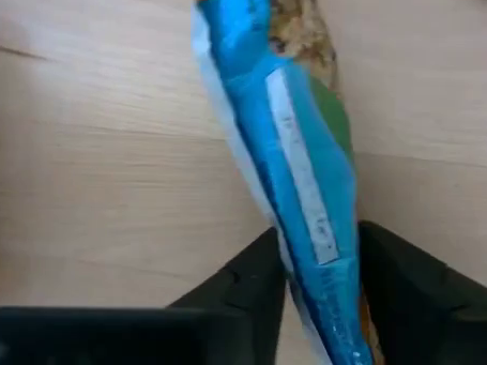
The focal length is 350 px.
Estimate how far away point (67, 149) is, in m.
0.12
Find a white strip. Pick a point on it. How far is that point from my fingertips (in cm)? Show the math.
Where the fingertips would meet: pixel (311, 236), depth ~ 11.0 cm
White strip: pixel (293, 146), depth ~ 7.6 cm
Ahead = object depth - fingertip depth = 7.6 - 11.0 = -3.4 cm
Right of the fingertips ~ -0.7 cm
Down from the fingertips ~ -2.6 cm
Straight-line distance = sqrt(ahead**2 + right**2 + down**2) = sqrt((-3.4)**2 + (-0.7)**2 + (-2.6)**2) = 4.3 cm
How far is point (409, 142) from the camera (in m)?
0.10
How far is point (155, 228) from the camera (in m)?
0.12
